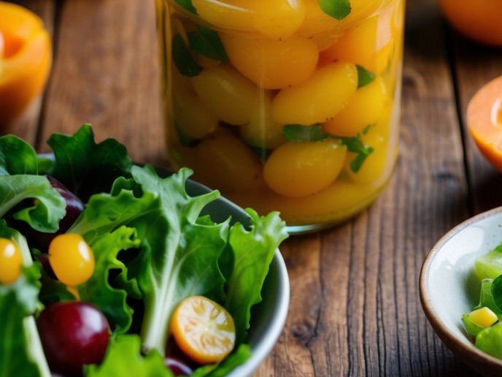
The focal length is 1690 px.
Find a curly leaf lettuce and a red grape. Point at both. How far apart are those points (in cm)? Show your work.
Curly leaf lettuce: at (173, 252), depth ~ 52.6 cm
Red grape: at (73, 335), depth ~ 48.4 cm
Difference across the image ~ 3.2 cm
Depth difference = 52.6 - 48.4 = 4.2 cm
Distance = sqrt(difference across the image**2 + depth difference**2) = sqrt(3.2**2 + 4.2**2) = 5.3 cm
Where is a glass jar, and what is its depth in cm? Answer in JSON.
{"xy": [281, 17], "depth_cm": 55.8}
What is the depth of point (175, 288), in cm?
52.2
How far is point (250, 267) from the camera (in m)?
0.522
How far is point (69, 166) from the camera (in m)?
0.564
